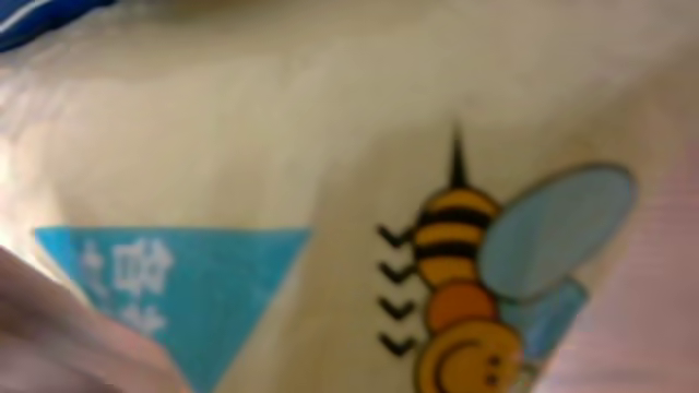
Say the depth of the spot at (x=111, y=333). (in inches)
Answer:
10.5 inches
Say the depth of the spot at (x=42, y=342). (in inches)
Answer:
12.1 inches
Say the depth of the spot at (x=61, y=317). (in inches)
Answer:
10.6 inches
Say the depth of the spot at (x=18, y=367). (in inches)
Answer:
14.3 inches
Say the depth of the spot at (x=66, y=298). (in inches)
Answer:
9.8 inches
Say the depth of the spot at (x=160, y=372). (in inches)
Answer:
11.4 inches
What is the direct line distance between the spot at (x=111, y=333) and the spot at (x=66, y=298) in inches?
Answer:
1.6 inches
